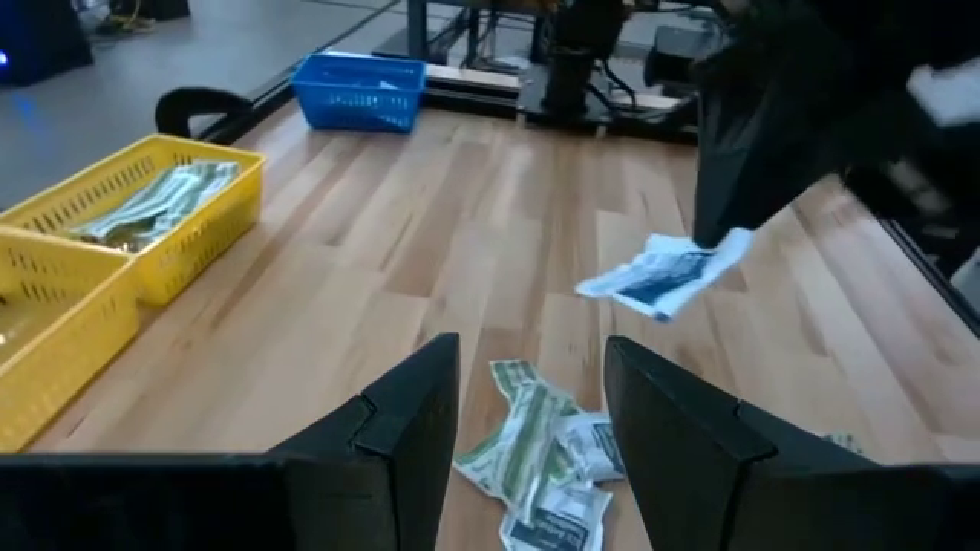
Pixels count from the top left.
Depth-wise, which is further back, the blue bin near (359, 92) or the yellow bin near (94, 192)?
the blue bin

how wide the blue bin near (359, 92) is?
14.1 cm

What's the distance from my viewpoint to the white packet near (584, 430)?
30.3 cm

